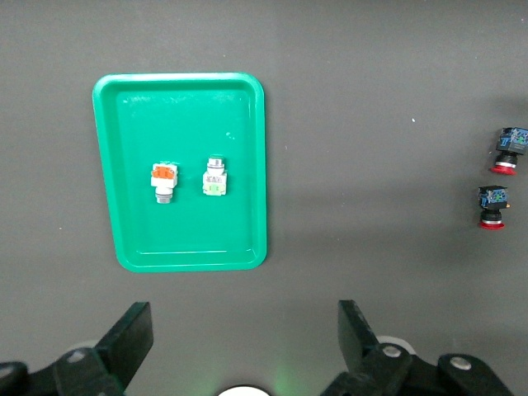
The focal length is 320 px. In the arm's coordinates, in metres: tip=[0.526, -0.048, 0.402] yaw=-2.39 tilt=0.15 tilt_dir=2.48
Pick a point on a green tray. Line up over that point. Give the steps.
Green tray: pixel (180, 120)
Spot straight below the gripper: (254, 185)
Gap right in the picture ≈ -0.120 m
Gap up in the picture ≈ 0.109 m
Picture right, in the arm's axes = (cos(yaw), sin(yaw)) = (cos(-2.39), sin(-2.39)) = (-0.731, -0.683)
Picture up, in the arm's axes = (-sin(yaw), cos(yaw)) = (0.683, -0.731)
Move = gap right * picture right + gap up * picture up = -0.120 * (-0.731, -0.683) + 0.109 * (0.683, -0.731) = (0.162, 0.002) m
Goal = tip + move = (0.526, -0.048) + (0.162, 0.002) = (0.688, -0.046) m
Distance to move = sqrt(0.162^2 + 0.002^2) = 0.162 m
Already lined up (within 0.02 m)? 0.162 >= 0.02, so no
